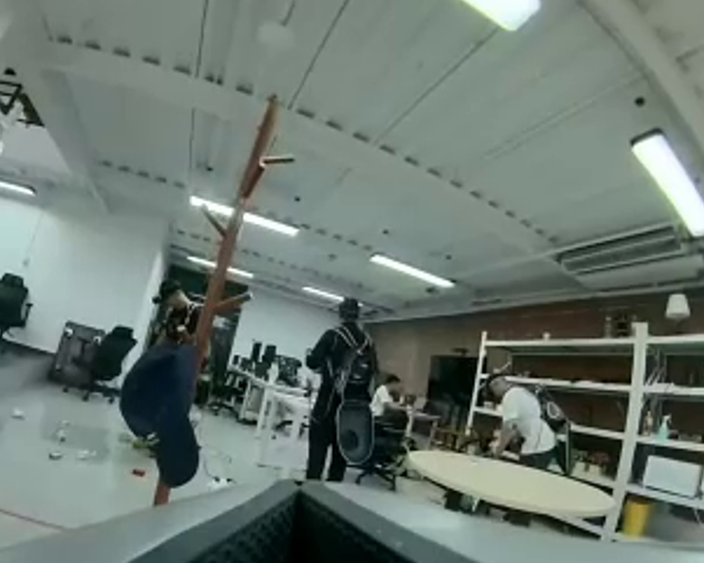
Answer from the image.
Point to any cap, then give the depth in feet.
164,400, 1.8 feet
